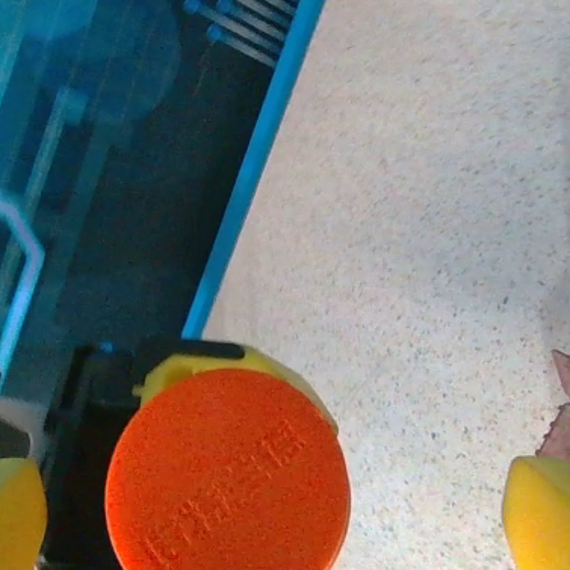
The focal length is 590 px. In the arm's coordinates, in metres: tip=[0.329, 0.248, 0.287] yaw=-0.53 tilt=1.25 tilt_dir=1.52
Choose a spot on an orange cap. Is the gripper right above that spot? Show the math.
Orange cap: at (227, 493)
Where the gripper would land: right of the picture
Gap right in the picture ≈ -0.026 m
Gap up in the picture ≈ 0.003 m
Picture right, in the arm's axes = (cos(yaw), sin(yaw)) = (cos(-0.53), sin(-0.53)) = (0.863, -0.506)
Picture up, in the arm's axes = (-sin(yaw), cos(yaw)) = (0.506, 0.863)
Move = gap right * picture right + gap up * picture up = -0.026 * (0.863, -0.506) + 0.003 * (0.506, 0.863) = (-0.021, 0.016) m
Target = tip + move = (0.329, 0.248) + (-0.021, 0.016) = (0.308, 0.264) m
Length of the move = sqrt((-0.021)^2 + 0.016^2) = 0.026 m
Lined up (within 0.02 m)? 0.026 >= 0.02, so no
